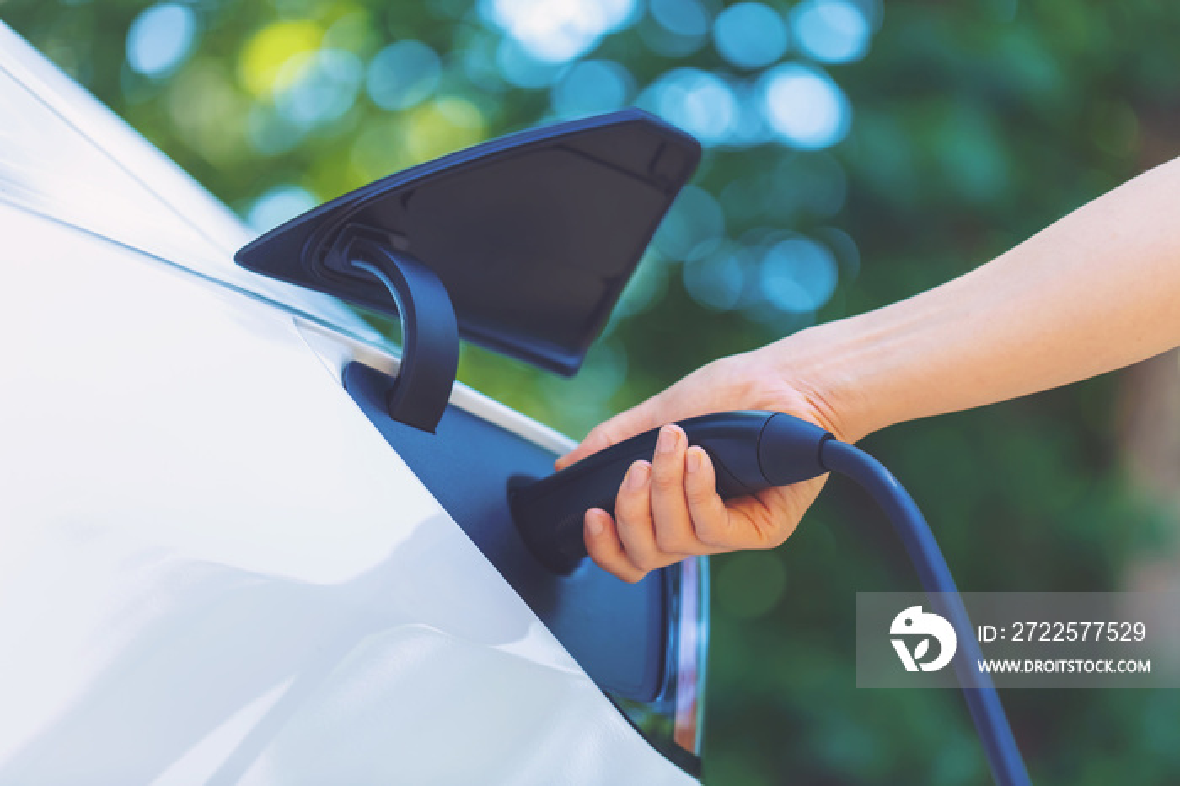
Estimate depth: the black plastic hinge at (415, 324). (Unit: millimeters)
~874 millimeters
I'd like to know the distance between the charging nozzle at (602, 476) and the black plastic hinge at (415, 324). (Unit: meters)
~0.167 meters
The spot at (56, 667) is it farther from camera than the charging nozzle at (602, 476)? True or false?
false
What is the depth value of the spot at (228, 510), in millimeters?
~758 millimeters
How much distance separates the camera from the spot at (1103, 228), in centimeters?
~104.7 centimeters
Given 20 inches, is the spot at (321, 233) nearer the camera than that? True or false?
false
